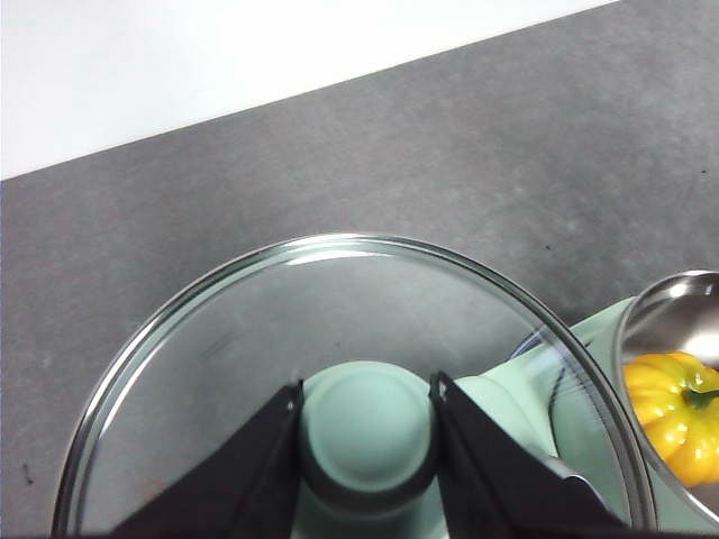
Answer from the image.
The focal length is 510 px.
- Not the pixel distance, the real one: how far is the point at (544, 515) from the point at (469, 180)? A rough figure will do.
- about 48 centimeters
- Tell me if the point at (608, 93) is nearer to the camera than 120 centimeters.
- yes
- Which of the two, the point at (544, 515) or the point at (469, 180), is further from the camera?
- the point at (469, 180)
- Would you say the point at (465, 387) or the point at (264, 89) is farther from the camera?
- the point at (264, 89)
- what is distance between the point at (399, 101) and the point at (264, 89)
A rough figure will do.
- about 15 centimeters
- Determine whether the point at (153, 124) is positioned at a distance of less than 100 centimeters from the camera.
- yes
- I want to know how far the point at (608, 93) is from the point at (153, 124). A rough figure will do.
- about 51 centimeters
